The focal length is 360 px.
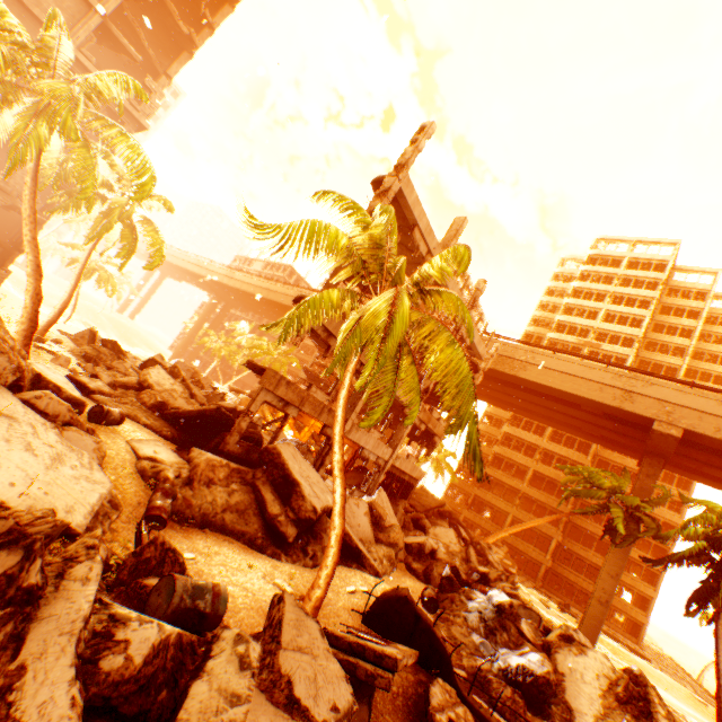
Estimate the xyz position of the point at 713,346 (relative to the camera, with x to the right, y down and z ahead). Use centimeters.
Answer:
(4831, -193, 4947)

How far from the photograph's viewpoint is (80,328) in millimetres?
54219

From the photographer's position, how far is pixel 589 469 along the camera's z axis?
23.8m

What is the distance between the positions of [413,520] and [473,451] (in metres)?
15.5

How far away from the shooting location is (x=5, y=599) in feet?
8.45

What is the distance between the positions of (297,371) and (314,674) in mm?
64162

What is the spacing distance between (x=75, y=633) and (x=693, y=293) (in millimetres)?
67417

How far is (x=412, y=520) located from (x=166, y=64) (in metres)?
44.2

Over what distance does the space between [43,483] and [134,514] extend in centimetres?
303

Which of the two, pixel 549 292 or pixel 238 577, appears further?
pixel 549 292

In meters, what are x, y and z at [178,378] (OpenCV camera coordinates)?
(-8.70, 0.83, 17.23)

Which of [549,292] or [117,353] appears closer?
[117,353]

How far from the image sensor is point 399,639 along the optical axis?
26.5ft

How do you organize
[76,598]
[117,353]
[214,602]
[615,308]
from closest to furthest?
[76,598], [214,602], [117,353], [615,308]

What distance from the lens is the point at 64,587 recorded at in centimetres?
296

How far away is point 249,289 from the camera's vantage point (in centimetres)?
6081

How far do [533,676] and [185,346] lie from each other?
71279 millimetres

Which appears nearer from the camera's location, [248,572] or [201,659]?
[201,659]

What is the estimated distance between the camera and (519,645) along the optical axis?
1091 cm

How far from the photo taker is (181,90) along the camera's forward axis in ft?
217

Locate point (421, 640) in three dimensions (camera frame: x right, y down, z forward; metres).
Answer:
(1.33, 6.17, 7.98)

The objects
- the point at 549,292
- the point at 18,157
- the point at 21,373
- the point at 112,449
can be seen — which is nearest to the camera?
the point at 21,373

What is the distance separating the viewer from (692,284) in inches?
1957
